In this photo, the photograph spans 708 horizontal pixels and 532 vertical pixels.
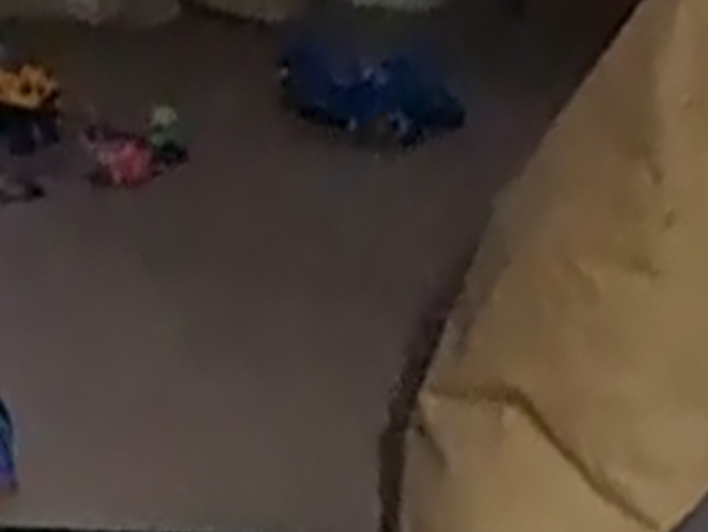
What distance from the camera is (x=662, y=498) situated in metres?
1.56

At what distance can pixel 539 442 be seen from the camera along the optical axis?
154.7cm

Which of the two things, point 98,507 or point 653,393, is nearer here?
point 653,393

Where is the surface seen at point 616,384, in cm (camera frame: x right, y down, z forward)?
(22.0, 10.0, 155.6)

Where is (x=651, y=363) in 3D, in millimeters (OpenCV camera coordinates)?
(250, 82, 1561)

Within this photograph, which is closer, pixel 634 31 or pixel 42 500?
pixel 634 31

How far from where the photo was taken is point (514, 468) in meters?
1.55

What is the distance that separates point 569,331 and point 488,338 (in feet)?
0.23

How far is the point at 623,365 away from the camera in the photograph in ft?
5.11

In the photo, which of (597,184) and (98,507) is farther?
(98,507)

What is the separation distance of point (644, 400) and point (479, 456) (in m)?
0.15

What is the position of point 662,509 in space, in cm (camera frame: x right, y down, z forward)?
(26.0, 20.5, 156.2)

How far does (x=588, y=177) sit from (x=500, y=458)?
0.25m

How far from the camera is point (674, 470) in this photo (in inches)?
61.66

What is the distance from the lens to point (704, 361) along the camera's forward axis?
5.146ft

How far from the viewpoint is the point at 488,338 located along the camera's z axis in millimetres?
1541

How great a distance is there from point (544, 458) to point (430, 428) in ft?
0.33

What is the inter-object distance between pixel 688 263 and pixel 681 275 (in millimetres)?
11

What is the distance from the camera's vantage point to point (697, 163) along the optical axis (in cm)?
155.1

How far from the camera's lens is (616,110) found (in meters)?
1.53

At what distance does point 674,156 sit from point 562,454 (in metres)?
0.27
